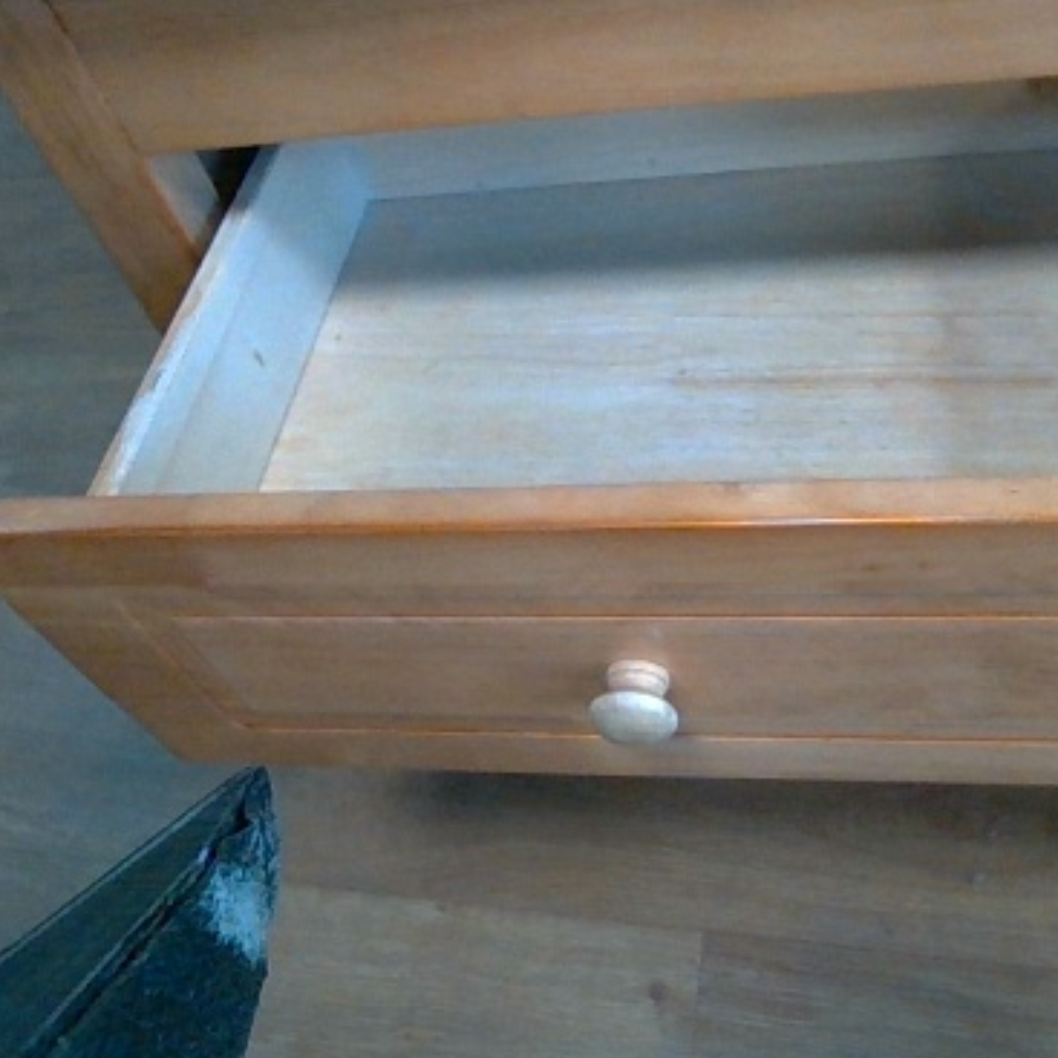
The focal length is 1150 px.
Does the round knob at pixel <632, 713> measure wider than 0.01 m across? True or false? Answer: True.
